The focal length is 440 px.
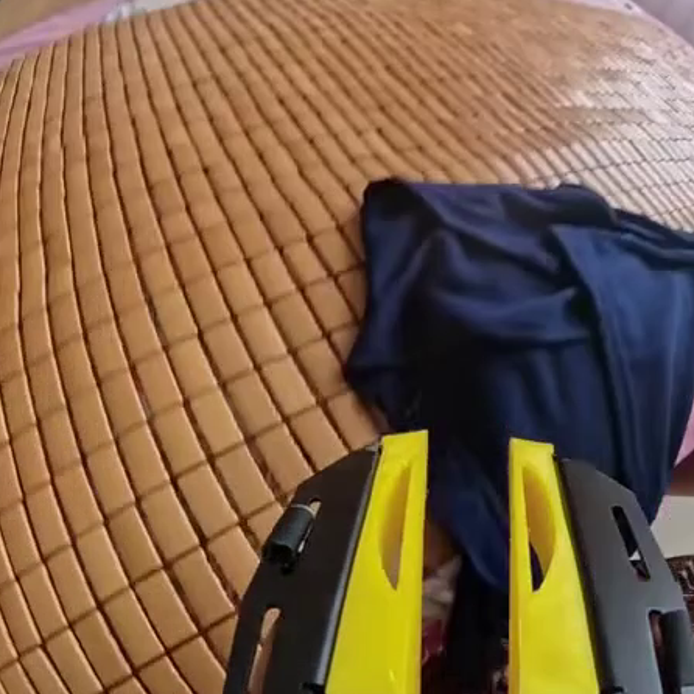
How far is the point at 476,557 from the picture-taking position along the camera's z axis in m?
0.219

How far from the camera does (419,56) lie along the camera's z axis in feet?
1.688

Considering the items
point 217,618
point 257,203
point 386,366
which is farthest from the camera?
point 257,203

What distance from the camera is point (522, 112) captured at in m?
0.468

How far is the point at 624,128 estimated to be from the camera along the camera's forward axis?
49.5cm

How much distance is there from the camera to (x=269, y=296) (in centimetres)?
30.8

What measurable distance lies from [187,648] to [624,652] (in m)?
0.227

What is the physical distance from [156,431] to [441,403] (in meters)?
0.177

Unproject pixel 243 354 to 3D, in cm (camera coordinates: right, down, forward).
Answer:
(-6.7, 0.3, 28.5)

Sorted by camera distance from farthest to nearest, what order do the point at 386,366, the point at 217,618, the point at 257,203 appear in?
the point at 257,203 > the point at 386,366 > the point at 217,618

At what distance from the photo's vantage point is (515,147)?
1.395 ft

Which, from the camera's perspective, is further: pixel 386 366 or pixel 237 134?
pixel 237 134

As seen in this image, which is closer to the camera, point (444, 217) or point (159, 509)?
point (159, 509)

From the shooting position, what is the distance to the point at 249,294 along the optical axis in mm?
307

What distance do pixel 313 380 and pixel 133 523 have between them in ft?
0.452

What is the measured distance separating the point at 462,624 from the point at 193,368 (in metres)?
0.227

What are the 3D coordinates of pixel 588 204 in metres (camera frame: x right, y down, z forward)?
(0.211, -0.142, 0.355)

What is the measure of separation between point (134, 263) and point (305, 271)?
0.429 feet

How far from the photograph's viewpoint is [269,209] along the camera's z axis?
13.74 inches

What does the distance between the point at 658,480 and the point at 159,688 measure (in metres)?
0.373

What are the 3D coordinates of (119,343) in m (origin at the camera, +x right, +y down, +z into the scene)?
(-0.154, -0.008, 0.284)

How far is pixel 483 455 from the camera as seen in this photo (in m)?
0.252
